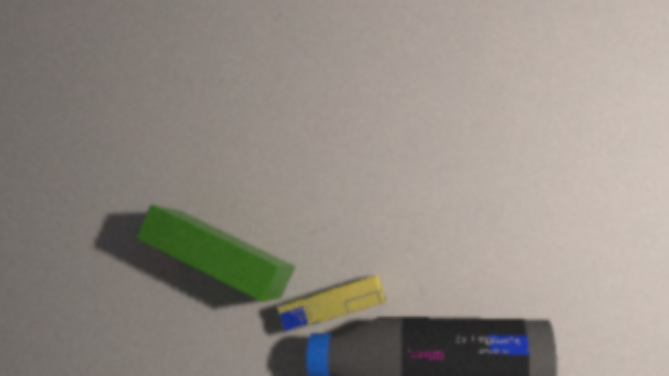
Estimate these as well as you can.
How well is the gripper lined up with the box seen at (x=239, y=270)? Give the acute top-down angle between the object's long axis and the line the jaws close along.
approximately 26 deg
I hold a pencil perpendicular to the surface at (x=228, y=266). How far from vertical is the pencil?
approximately 0 deg
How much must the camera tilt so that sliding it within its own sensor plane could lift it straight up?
approximately 79 deg
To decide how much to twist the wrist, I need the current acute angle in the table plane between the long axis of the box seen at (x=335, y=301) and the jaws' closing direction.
approximately 17 deg
